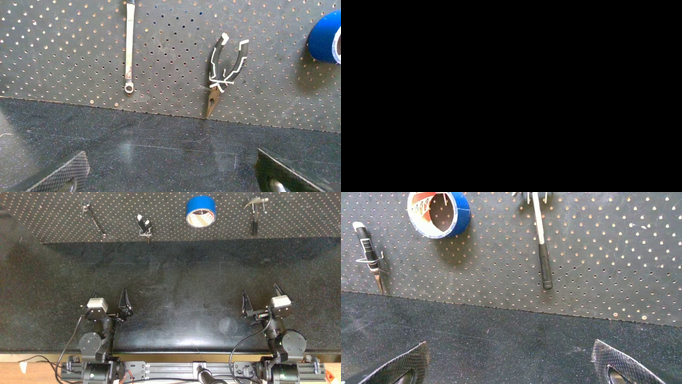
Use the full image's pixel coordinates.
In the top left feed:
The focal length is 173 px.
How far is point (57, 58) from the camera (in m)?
0.331
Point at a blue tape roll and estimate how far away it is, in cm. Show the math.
Pixel: (326, 38)
Opposite edges: (324, 16), (324, 61)
Size in pixels = 61 - 16 = 45 px
Real size ≈ 7.4 cm
Depth = focal length × real size / size in pixels = 173 × 7.4 / 45 = 28.4 cm
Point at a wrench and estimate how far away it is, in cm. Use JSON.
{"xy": [128, 45], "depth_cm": 31.5}
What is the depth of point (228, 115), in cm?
38.4
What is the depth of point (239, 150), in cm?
32.0
